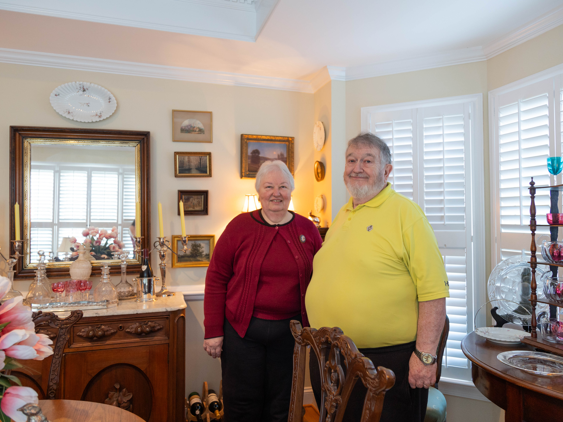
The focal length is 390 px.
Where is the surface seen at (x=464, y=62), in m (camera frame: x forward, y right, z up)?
(2.66, 1.25, 1.01)

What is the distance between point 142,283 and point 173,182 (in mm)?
794

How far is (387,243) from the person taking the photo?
1439 millimetres

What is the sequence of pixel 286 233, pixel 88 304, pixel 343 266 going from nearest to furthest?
pixel 343 266 < pixel 286 233 < pixel 88 304

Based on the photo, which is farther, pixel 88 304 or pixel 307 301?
pixel 88 304

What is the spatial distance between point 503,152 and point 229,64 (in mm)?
1954

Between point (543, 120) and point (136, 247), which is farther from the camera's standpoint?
point (136, 247)

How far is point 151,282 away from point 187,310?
17.1 inches

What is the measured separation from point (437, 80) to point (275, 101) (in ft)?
4.01

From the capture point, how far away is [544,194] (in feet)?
7.22

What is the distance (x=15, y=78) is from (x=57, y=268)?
1.31m

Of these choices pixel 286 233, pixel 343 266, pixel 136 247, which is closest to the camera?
pixel 343 266

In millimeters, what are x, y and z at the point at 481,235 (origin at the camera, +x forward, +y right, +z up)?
(2575, 1316, -160)

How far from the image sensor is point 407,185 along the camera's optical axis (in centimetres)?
279

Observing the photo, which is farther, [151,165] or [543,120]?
[151,165]

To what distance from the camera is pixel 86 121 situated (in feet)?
8.94

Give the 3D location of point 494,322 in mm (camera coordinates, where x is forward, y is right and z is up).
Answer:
(2509, 1365, -716)

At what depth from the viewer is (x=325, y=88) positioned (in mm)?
3069

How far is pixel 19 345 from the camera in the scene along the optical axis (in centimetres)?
70

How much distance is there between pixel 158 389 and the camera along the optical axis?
232 centimetres

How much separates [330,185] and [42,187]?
6.58 ft

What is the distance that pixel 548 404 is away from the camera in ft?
4.43

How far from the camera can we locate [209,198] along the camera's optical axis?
299 cm
